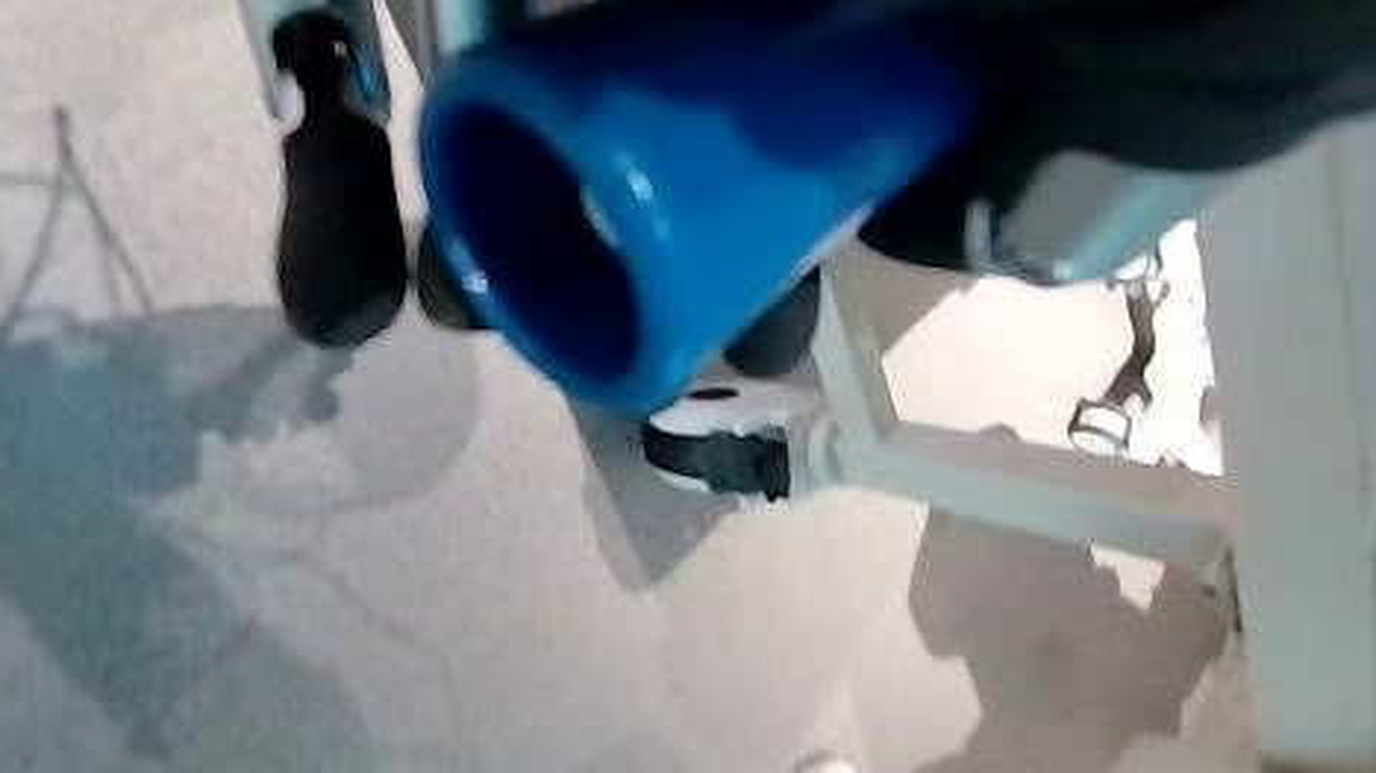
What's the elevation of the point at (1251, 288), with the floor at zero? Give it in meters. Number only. 0.452
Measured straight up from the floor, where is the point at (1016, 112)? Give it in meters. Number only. 0.505
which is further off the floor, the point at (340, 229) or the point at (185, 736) point at (340, 229)
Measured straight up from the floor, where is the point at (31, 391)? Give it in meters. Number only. 0.000
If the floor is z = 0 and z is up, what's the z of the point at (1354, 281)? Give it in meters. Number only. 0.476
